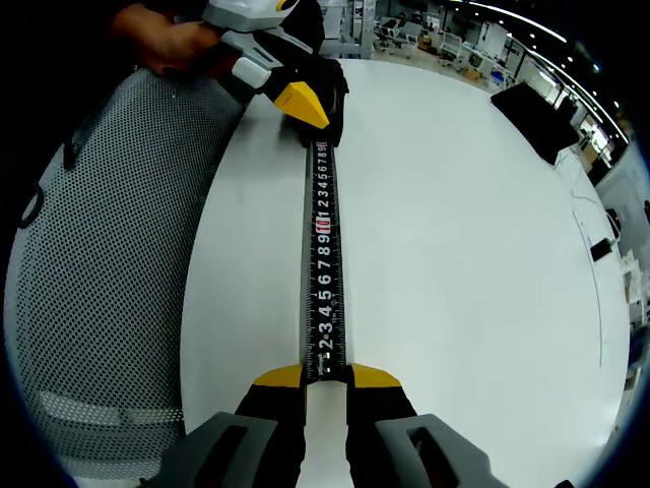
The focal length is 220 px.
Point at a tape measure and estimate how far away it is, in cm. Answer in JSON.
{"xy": [323, 294], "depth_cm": 12.1}
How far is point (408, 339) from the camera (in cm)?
12.9
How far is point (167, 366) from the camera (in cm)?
12.5
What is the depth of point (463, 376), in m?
0.12
